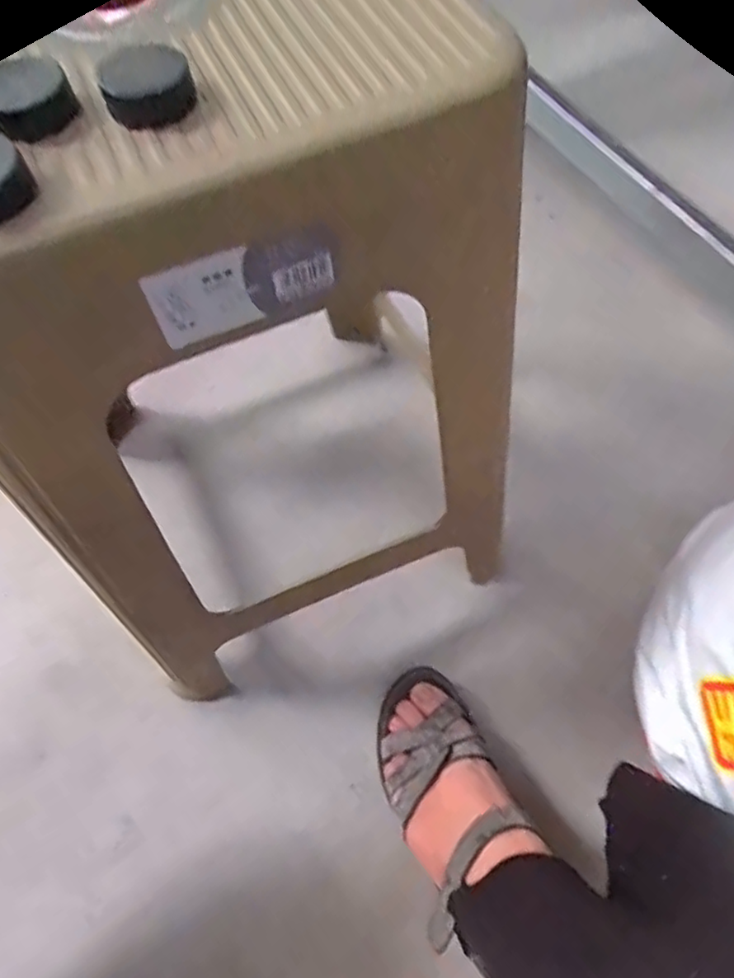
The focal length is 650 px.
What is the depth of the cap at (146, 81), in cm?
22.7
